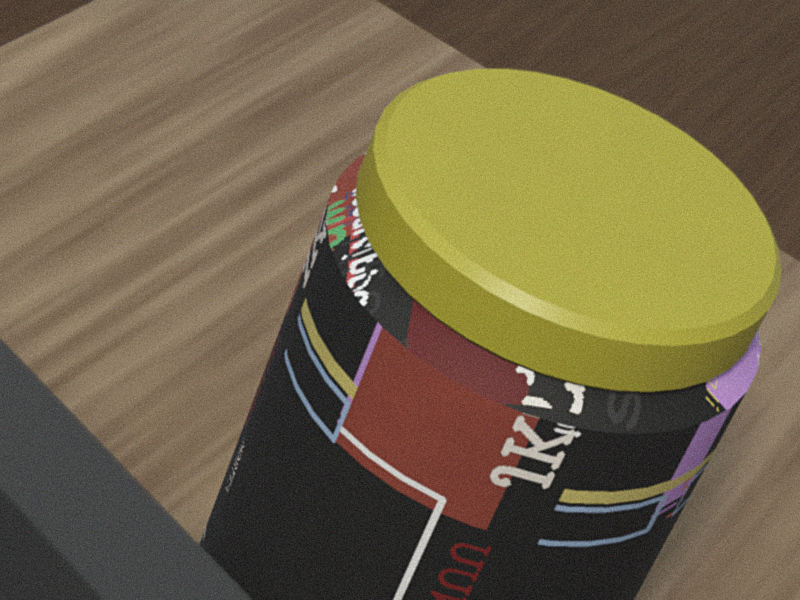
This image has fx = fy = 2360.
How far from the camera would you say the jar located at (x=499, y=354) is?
The range from the camera to the jar located at (x=499, y=354) is 41.4 cm.

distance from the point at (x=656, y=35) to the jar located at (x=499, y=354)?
The distance of the point at (x=656, y=35) from the jar located at (x=499, y=354) is about 193.8 cm.

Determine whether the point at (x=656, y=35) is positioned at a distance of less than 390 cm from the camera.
Yes.

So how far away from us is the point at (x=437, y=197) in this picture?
From the viewpoint of this photo, the point at (x=437, y=197) is 42.3 cm away.

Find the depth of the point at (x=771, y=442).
From the viewpoint of this photo, the point at (x=771, y=442) is 65.9 cm away.

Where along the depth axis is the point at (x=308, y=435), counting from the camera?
The depth of the point at (x=308, y=435) is 44.4 cm.

